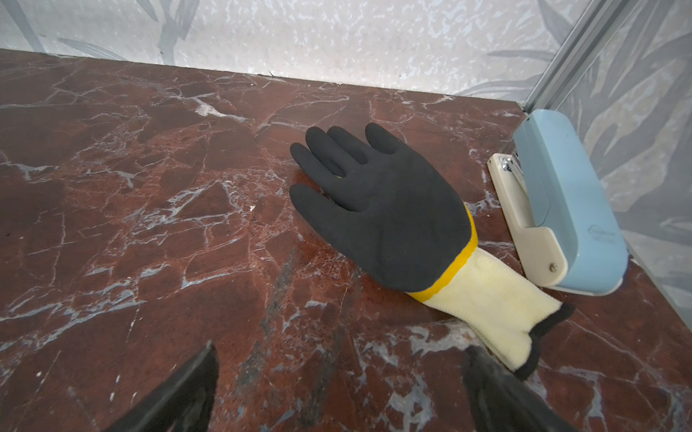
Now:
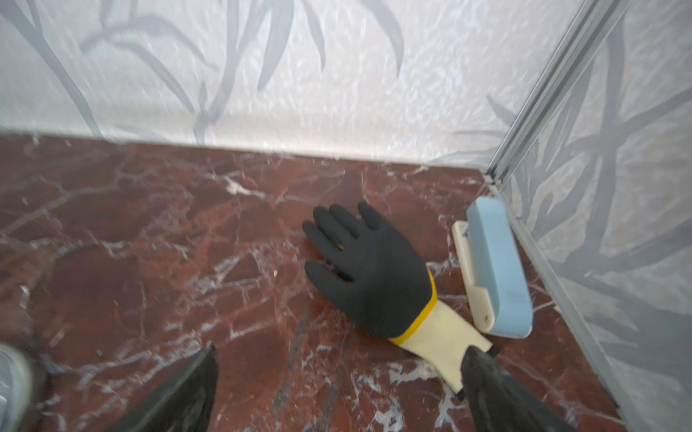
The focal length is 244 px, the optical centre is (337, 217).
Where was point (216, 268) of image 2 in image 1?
[171, 199]
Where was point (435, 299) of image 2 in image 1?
[474, 243]
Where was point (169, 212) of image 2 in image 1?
[116, 133]
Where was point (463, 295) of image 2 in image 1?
[508, 242]
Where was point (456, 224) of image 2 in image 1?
[495, 156]
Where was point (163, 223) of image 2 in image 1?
[105, 146]
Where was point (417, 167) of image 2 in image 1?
[440, 97]
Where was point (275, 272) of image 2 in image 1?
[251, 207]
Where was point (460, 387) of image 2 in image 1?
[519, 360]
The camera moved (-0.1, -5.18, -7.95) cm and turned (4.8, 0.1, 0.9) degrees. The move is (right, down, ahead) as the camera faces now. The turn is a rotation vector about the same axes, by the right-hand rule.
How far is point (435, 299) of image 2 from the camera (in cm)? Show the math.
In image 1: (474, 243)
Lens distortion: small
With the camera's turn undone = (474, 243) rotated by (-4.8, -0.1, -0.9) degrees = (476, 262)
Parallax in x = 476 - 435 = 41 px
Pixels from centre = 476 - 337 = 139 px
Depth = (focal length · move right - pixels from centre · move ahead) / parallax = (244 · (-0.1) - 139 · (-7.95)) / 41 = (-24.4 - (-1105.05)) / 41 = 1080.65 / 41 = 26.4 cm
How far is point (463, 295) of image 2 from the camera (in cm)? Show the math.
In image 1: (508, 242)
Lens distortion: small
With the camera's turn undone = (508, 242) rotated by (-4.8, -0.1, -0.9) degrees = (510, 260)
Parallax in x = 510 - 463 = 47 px
Pixels from centre = 510 - 337 = 173 px
Depth = (focal length · move right - pixels from centre · move ahead) / parallax = (244 · (-0.1) - 173 · (-7.95)) / 47 = (-24.4 - (-1375.35)) / 47 = 1350.95 / 47 = 28.7 cm
